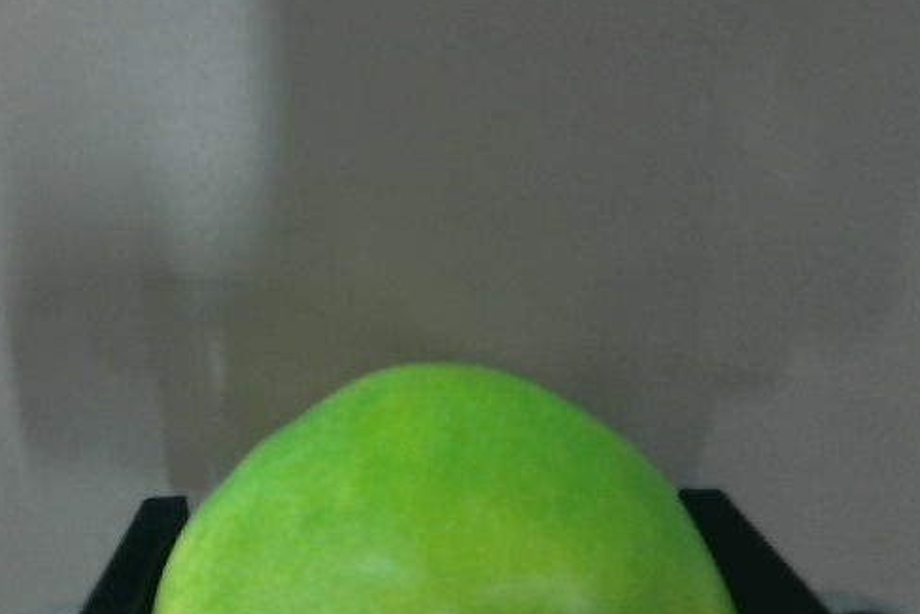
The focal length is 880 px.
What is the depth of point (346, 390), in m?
0.142
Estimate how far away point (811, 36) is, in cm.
13.5
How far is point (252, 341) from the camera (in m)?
0.146
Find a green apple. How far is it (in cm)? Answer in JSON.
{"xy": [444, 511], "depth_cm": 11.8}
